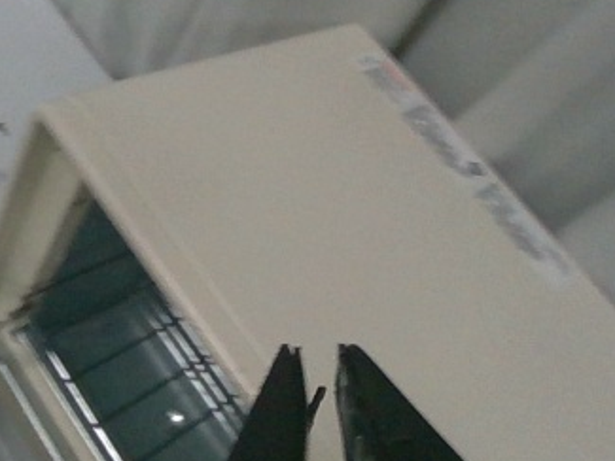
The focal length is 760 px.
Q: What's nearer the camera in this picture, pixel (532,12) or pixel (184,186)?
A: Pixel (184,186).
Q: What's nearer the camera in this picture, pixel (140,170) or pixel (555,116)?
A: Pixel (140,170).
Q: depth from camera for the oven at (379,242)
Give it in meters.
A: 0.31 metres.
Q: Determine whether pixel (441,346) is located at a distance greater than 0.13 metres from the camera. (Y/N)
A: Y.
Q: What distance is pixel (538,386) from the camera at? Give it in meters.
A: 0.31 metres.
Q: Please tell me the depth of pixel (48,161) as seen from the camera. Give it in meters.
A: 0.28 metres.
